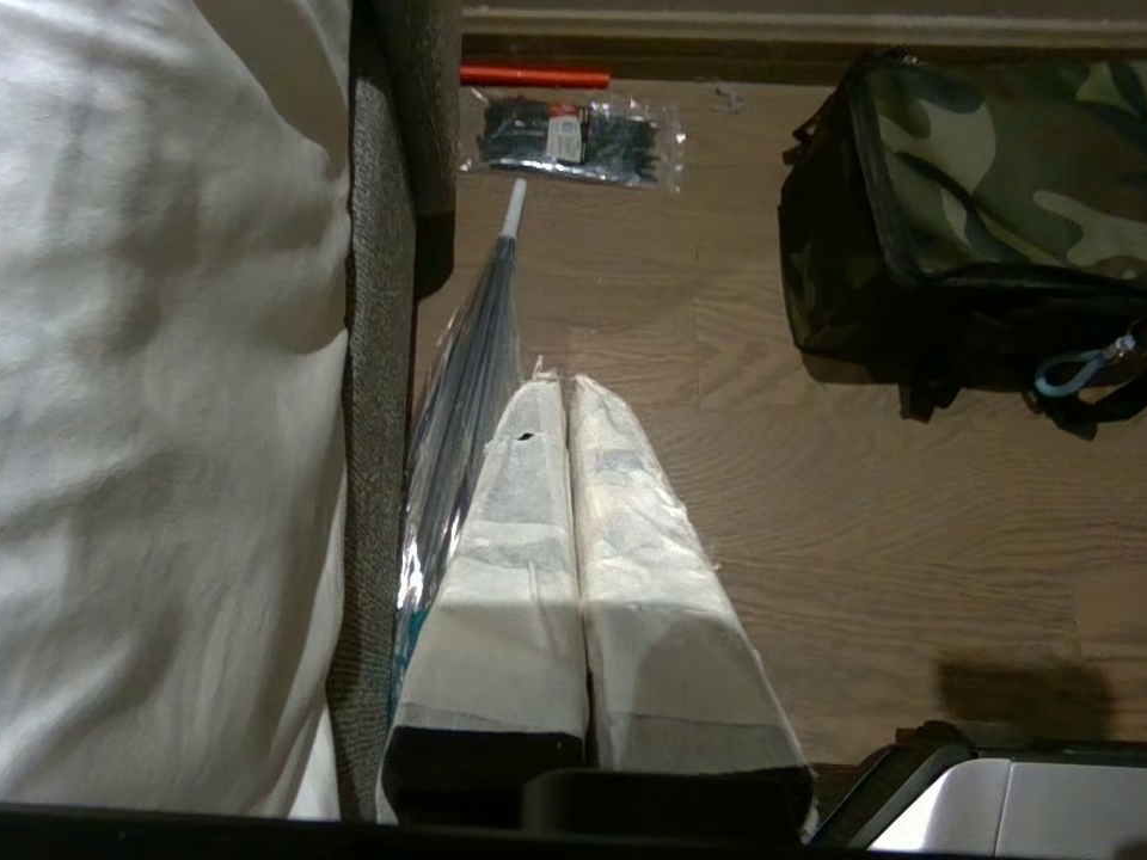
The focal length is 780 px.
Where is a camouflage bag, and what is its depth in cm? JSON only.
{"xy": [1017, 195], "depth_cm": 57.0}
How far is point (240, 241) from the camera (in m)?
0.227
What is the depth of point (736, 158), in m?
0.776
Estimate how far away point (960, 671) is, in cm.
63.6
